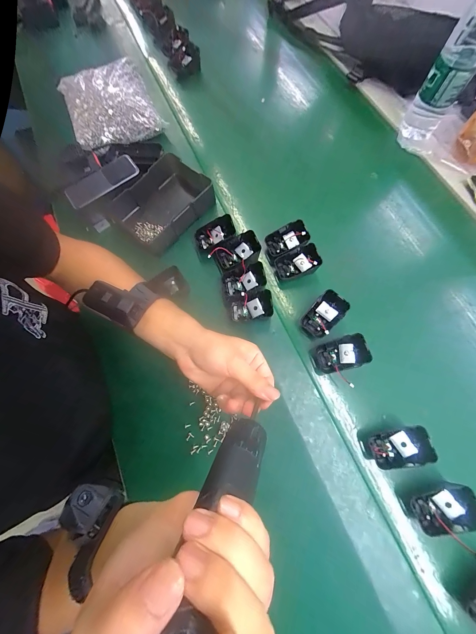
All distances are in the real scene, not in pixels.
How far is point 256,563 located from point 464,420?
467mm

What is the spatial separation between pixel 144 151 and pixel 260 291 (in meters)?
0.383

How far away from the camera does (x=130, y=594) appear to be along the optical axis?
0.103 meters

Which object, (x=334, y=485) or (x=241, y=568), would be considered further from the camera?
(x=334, y=485)

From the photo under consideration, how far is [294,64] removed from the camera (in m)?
0.615

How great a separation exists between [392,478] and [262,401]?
0.775ft

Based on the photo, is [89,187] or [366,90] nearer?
[89,187]

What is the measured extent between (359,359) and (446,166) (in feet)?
1.386

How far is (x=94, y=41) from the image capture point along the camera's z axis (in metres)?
0.639

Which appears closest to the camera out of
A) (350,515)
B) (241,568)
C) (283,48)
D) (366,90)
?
(241,568)

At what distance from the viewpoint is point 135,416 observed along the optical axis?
1.186ft

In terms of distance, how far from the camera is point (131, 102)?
484 mm

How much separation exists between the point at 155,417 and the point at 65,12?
101.3cm

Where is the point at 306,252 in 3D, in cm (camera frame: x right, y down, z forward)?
(11.1, -10.6, 40.6)

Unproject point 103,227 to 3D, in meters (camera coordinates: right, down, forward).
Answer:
(-0.251, -0.167, 0.467)

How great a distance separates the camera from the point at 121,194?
45.0 cm

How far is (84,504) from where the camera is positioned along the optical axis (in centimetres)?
20.6

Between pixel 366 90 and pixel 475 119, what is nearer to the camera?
pixel 475 119

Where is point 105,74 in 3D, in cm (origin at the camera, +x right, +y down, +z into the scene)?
(-27.6, -50.8, 52.3)

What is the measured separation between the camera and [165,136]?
0.516m

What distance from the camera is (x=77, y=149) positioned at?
456 millimetres

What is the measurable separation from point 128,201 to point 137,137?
15.0 centimetres

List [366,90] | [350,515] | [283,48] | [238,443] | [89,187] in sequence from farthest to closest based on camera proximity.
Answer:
[283,48] → [366,90] → [89,187] → [350,515] → [238,443]
